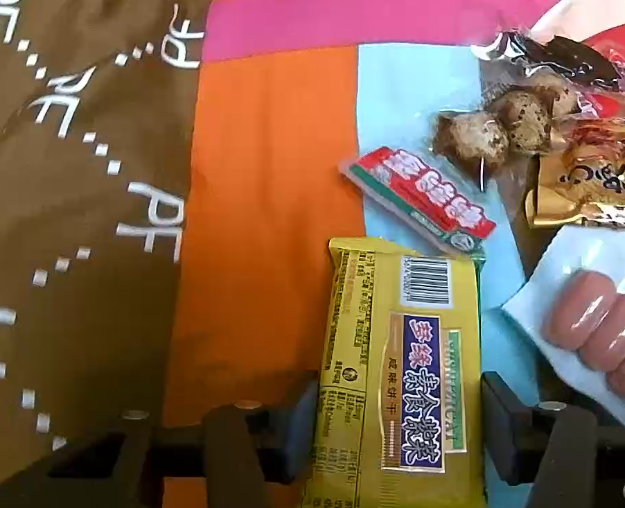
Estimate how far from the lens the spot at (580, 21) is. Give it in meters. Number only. 0.245
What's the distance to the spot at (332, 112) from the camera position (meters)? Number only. 0.222
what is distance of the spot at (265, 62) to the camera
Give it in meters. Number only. 0.227
